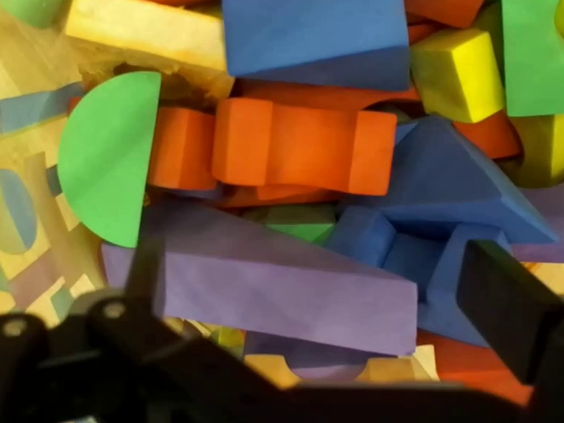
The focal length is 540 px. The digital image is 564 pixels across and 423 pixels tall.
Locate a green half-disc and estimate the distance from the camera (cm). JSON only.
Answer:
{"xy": [108, 161], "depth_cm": 23.2}

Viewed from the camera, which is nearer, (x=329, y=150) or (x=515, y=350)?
(x=515, y=350)

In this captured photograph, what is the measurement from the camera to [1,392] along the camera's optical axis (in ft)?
0.27

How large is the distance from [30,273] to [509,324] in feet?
0.61

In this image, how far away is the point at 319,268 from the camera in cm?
24.1

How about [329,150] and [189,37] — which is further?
[329,150]

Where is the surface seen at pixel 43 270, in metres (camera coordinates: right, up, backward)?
(-0.108, -0.027, -0.236)

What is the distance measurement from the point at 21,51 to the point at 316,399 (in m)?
0.35

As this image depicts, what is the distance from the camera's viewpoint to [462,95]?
25.4 cm

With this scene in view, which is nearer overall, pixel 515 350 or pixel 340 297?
pixel 515 350

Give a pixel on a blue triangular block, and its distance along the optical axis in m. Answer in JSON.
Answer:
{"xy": [451, 183], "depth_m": 0.246}

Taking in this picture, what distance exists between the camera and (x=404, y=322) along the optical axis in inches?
9.28

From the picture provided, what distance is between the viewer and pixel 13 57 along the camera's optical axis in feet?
1.16

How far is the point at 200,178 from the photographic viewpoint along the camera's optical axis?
0.25 metres

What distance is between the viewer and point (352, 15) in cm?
21.3

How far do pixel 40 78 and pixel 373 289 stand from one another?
0.27 m

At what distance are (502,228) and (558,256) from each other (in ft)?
0.21

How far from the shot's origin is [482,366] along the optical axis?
0.25 meters

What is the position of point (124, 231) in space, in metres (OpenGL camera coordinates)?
(-0.071, -0.009, -0.239)

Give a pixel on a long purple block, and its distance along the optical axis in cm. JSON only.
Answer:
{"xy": [289, 293], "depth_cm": 24.8}

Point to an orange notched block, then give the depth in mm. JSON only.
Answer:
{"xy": [307, 147], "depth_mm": 250}
